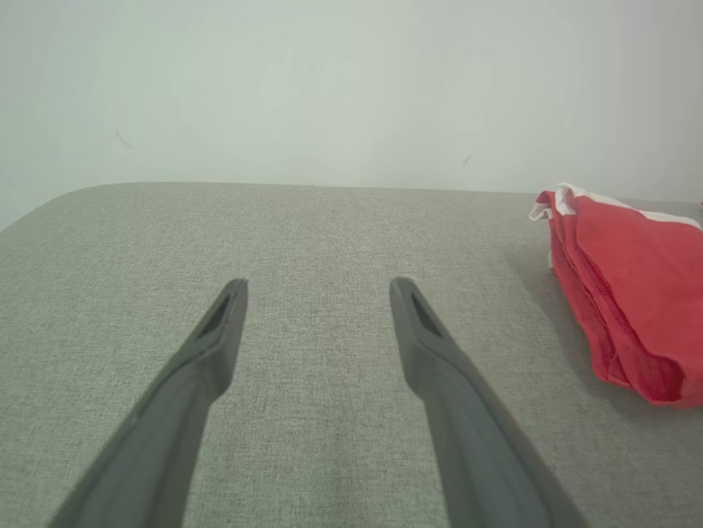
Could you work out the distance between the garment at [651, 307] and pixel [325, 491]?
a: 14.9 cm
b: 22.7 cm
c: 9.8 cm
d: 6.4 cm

b: 22.7 cm

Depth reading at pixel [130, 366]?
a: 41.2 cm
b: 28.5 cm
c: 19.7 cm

c: 19.7 cm

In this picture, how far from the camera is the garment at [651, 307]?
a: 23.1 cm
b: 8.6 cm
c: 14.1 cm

a: 23.1 cm

